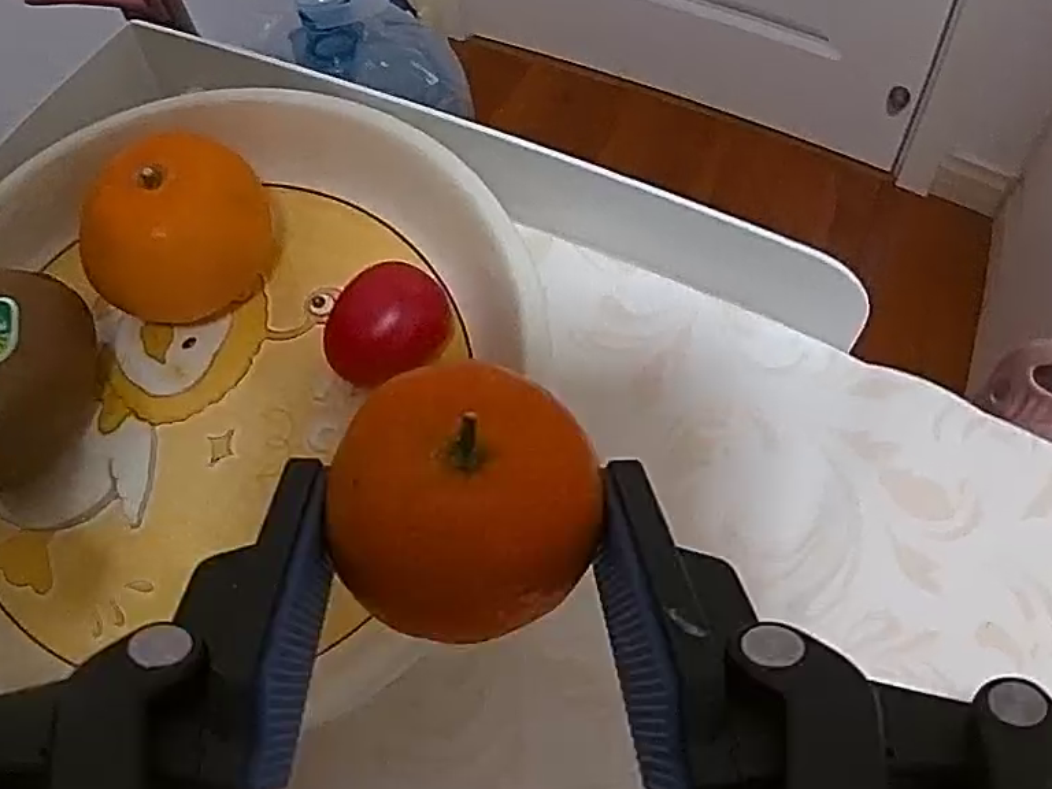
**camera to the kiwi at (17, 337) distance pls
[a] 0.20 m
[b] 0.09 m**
[a] 0.20 m

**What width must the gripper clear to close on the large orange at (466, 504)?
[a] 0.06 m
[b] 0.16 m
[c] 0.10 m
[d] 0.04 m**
[d] 0.04 m

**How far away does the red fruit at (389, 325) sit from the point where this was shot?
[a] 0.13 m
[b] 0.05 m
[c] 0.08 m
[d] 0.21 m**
[d] 0.21 m

